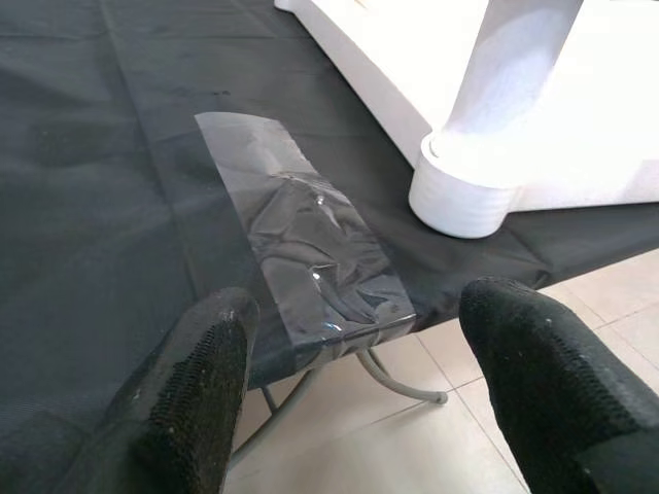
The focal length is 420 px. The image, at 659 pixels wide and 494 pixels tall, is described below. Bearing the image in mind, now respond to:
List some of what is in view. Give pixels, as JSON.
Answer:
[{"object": "crumpled clear plastic strip", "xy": [300, 236]}]

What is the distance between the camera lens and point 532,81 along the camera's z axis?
169mm

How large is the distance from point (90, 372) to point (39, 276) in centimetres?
5.0

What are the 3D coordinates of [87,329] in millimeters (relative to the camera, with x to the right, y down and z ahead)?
(-84, 28, 144)

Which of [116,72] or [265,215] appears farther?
[116,72]

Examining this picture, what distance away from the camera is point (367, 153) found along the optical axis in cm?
25.3

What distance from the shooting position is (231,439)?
8.3 cm

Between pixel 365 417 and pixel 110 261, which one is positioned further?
pixel 365 417

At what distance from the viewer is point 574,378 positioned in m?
0.064

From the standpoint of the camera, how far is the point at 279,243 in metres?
0.184

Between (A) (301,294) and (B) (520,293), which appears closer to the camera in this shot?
(B) (520,293)

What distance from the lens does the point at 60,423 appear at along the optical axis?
0.122m

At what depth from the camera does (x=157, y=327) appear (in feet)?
0.488

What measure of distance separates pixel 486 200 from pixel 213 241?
0.127 metres

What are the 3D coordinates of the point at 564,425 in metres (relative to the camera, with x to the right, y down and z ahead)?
(0.036, 0.027, 0.064)

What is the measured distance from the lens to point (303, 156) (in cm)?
23.8
